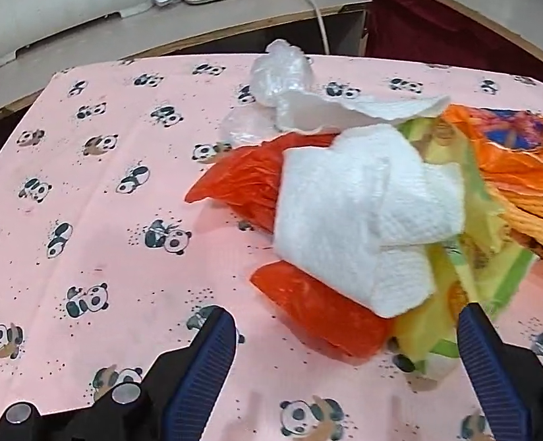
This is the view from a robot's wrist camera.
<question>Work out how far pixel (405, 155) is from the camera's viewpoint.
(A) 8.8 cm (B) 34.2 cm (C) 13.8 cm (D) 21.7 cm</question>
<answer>D</answer>
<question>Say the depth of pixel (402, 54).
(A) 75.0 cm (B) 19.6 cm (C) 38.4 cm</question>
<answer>A</answer>
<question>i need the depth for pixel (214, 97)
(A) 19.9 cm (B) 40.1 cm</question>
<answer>B</answer>
